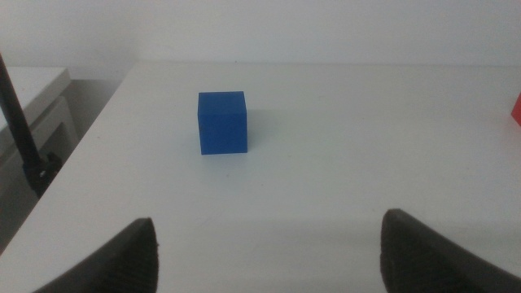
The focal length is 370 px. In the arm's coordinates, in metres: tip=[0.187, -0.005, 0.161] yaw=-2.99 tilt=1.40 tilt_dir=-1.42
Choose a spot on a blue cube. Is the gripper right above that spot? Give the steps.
Blue cube: pixel (223, 122)
Where the gripper would land: below the image
Error right in the image ≈ -0.040 m
Error up in the image ≈ 0.250 m
Image right, in the arm's axes = (cos(yaw), sin(yaw)) = (cos(-2.99), sin(-2.99)) = (-0.989, -0.151)
Image up, in the arm's axes = (-sin(yaw), cos(yaw)) = (0.151, -0.989)
Move = error right × image right + error up × image up = -0.040 × (-0.989, -0.151) + 0.250 × (0.151, -0.989) = (0.077, -0.241) m
New position = tip + move = (0.187, -0.005) + (0.077, -0.241) = (0.264, -0.246) m
Length of the move = √(0.077² + (-0.241)²) = 0.253 m
Lined up (within 0.02 m)? 0.253 ≥ 0.02, so no
